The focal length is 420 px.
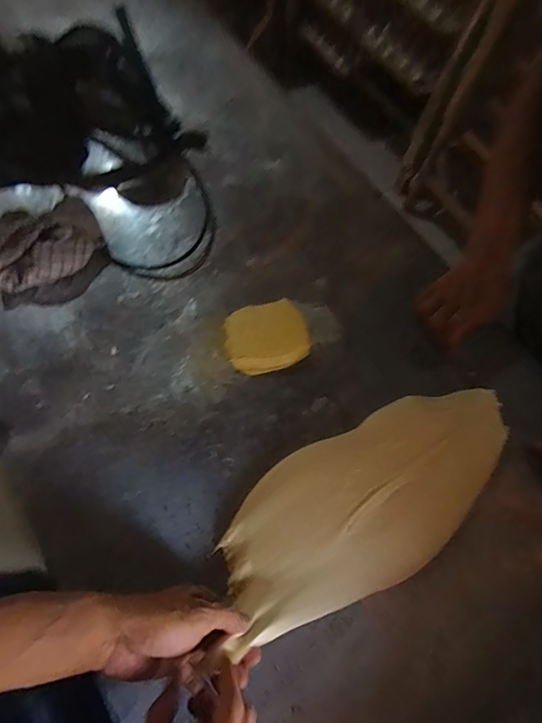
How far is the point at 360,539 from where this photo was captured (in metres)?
0.434

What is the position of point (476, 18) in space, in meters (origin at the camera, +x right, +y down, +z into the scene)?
(0.654, -1.091, 1.337)

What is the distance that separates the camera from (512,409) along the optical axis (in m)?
0.552

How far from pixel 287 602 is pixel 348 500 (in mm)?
114

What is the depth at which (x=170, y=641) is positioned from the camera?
32.9 cm

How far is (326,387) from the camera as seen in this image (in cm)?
53.0

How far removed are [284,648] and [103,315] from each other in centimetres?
43.8

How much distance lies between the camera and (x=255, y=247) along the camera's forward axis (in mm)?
614

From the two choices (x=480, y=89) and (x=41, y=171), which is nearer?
(x=41, y=171)

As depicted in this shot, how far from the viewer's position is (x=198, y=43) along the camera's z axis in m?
0.809

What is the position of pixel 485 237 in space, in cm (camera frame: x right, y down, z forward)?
(29.6, -17.2, 58.1)

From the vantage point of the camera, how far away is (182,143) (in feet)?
2.206

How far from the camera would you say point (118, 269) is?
0.587 m

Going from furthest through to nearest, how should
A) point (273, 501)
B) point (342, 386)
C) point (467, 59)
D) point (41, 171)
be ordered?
point (467, 59) > point (41, 171) > point (342, 386) > point (273, 501)

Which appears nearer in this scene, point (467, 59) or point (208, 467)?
point (208, 467)

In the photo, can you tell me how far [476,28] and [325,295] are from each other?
4.380ft

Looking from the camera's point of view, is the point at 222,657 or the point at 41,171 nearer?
the point at 222,657

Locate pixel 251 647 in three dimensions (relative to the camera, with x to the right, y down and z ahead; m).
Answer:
(-0.017, 0.251, 0.370)

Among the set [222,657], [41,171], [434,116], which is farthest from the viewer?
[434,116]

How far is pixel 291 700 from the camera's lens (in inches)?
15.82

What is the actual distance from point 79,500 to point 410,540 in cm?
35.5

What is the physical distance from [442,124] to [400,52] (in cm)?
39.0

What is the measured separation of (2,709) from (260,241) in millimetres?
597
